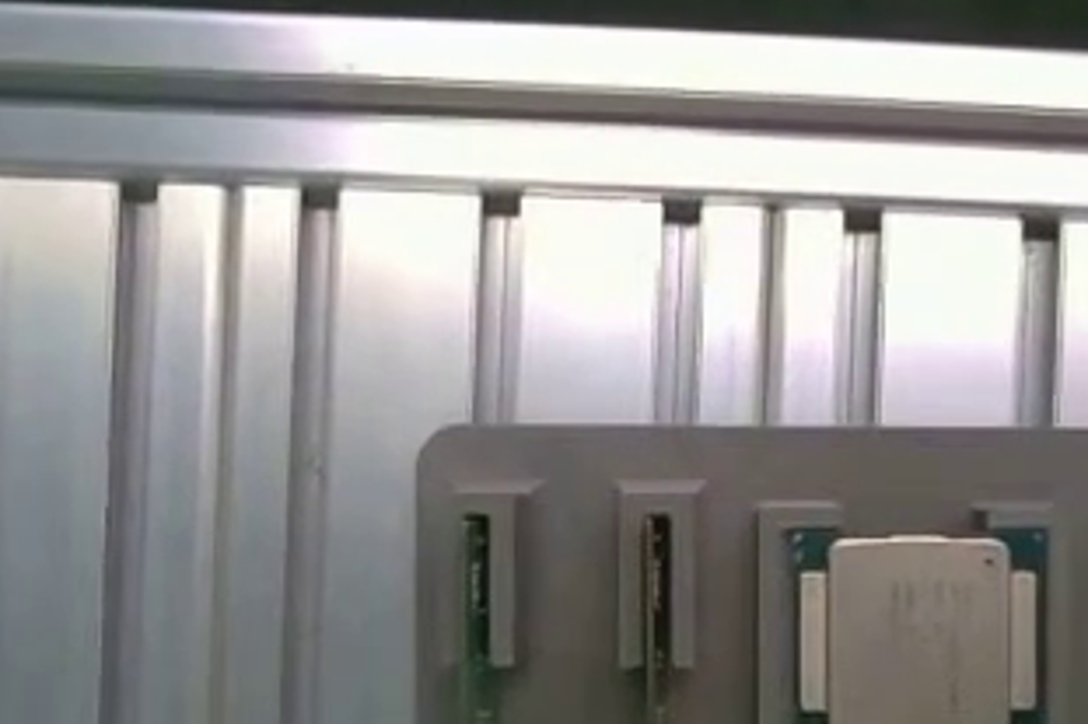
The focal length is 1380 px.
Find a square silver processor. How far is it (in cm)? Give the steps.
Pixel: (914, 603)
Endpoints: (827, 643), (1009, 643)
Apparent size = 1009 - 827 = 182 px
Physical size ≈ 3.8 cm
Depth = focal length * physical size / apparent size = 1380 * 3.8 / 182 = 28.8 cm
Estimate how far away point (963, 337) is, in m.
0.305
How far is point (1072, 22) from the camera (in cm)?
118.0
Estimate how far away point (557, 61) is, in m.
0.303
